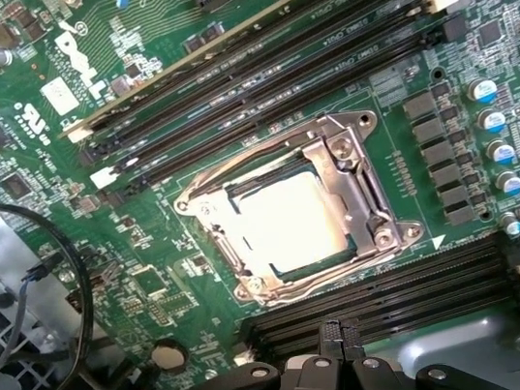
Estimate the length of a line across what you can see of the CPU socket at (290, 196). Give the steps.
Actual span ≈ 7.6 cm
Edge pixels: (266, 140), (328, 284)
Span in the image = √((328 − 266)² + (284 − 140)²) = 157 px
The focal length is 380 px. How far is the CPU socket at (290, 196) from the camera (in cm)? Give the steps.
Distance = focal length × actual span ÷ span in the image = 380 × 7.6 ÷ 157 = 18.4 cm
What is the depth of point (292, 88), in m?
0.15
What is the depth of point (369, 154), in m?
0.16
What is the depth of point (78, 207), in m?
0.19
